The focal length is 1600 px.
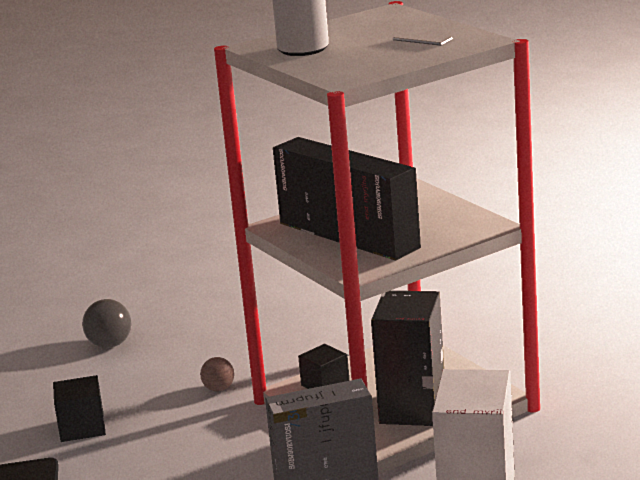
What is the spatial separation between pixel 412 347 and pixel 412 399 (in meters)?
0.063

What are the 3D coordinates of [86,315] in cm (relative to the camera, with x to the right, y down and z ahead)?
(-28.8, 9.3, 196.6)

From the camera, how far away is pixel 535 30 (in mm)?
3092

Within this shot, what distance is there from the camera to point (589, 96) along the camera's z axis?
270.9 centimetres

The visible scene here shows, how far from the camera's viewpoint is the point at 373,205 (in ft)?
5.318

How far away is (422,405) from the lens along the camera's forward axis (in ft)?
5.604

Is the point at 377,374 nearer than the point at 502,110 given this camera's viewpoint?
Yes

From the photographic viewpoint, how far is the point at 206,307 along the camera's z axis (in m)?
2.072

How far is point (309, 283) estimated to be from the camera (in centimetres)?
211.4

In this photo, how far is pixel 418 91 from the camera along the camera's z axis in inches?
110.63

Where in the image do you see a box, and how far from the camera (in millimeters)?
(372, 197), 1618 millimeters

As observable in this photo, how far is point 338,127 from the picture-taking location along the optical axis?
149.7 cm

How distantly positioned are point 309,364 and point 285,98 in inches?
43.82

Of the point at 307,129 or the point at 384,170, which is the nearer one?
the point at 384,170

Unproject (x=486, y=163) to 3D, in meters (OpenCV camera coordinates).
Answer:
(0.257, -0.118, 2.462)

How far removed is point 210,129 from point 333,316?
0.782 meters

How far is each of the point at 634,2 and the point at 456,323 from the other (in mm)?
1449
